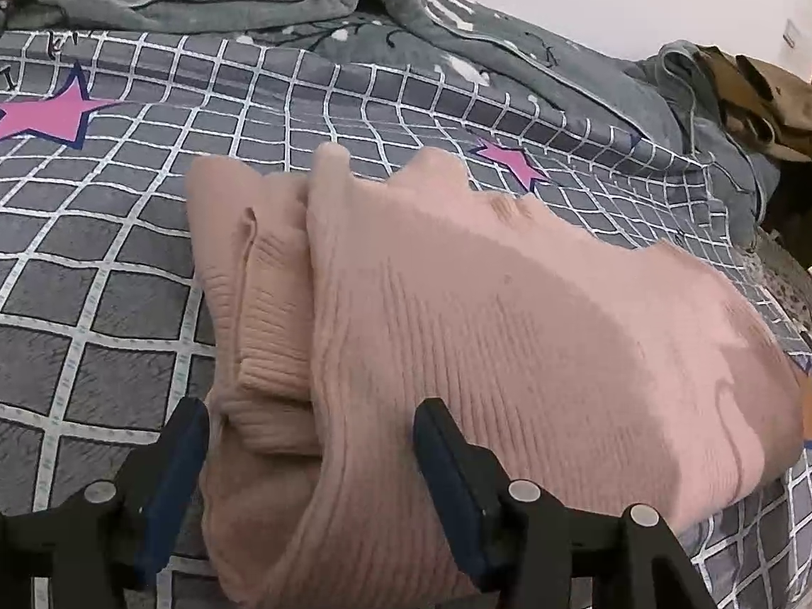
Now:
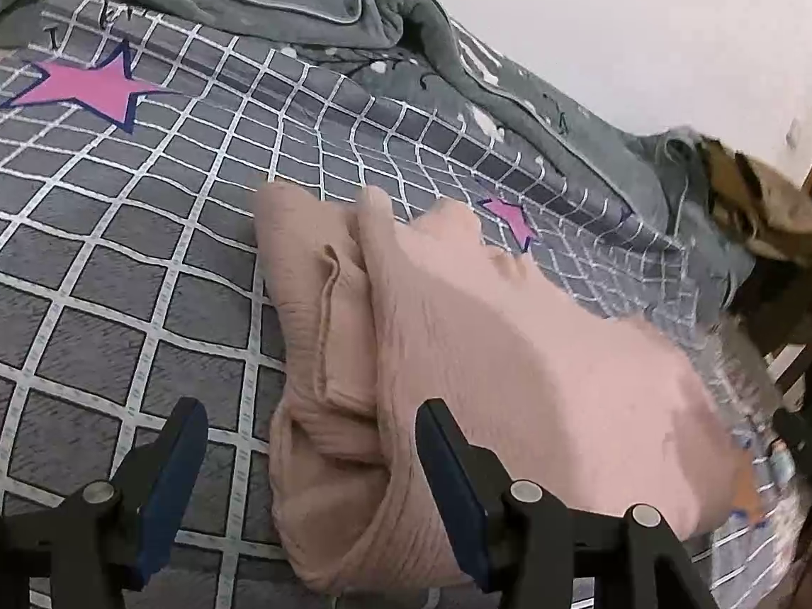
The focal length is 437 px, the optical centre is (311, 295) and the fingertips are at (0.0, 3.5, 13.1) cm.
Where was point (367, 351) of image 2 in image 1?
[302, 321]
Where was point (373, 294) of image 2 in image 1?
[311, 255]
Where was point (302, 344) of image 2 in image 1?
[224, 323]
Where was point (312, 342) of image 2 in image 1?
[229, 319]
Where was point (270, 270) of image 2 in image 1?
[197, 250]
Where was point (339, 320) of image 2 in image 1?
[260, 288]
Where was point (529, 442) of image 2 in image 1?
[538, 407]
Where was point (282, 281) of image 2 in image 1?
[205, 258]
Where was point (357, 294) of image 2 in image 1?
[290, 257]
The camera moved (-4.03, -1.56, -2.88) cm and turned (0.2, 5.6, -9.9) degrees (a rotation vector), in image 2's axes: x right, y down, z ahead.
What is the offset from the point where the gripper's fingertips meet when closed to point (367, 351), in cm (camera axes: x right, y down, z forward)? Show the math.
Match in image 1: (302, 321)
Lens distortion: small
With the camera's turn undone = (302, 321) rotated by (-0.2, -5.6, 9.9) degrees = (255, 317)
Disparity in x = 255 - 367 = -112 px
Pixels from centre = 255 - 311 = -56 px
Depth = (focal length × move right - pixels from centre × move ahead) / disparity = (437 × (-4.03) - (-56) × (-2.88)) / (-112) = (-1761.11 - 161.28) / (-112) = -1922.39 / (-112) = 17.2 cm
Right of the camera = (x - centre x) × depth / focal length = (367 - 311) × 17.2 / 437 = 2.2 cm
Down from the camera = (y - centre y) × depth / focal length = (351 - 295) × 17.2 / 437 = 2.2 cm
From the fingertips = (right, down, depth) - fingertips = (2.2, 2.2, 17.2) - (0.0, 3.5, 13.1) = (2.2, -1.3, 4.1) cm
Between the fingers? no
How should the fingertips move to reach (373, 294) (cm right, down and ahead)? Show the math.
Match in image 1: (311, 255)
Lens distortion: small
With the camera's turn undone = (311, 255) rotated by (-0.2, -5.6, 9.9) degrees = (275, 253)
Disparity in x = 275 - 373 = -98 px
Pixels from centre = 275 - 311 = -36 px
Depth = (focal length × move right - pixels from centre × move ahead) / disparity = (437 × (-4.03) - (-36) × (-2.88)) / (-98) = (-1761.11 - 103.68) / (-98) = -1864.79 / (-98) = 19.0 cm
Right of the camera = (x - centre x) × depth / focal length = (373 - 311) × 19.0 / 437 = 2.7 cm
Down from the camera = (y - centre y) × depth / focal length = (294 - 295) × 19.0 / 437 = 0.0 cm
From the fingertips = (right, down, depth) - fingertips = (2.7, 0.0, 19.0) - (0.0, 3.5, 13.1) = (2.7, -3.5, 5.9) cm
Between the fingers? no
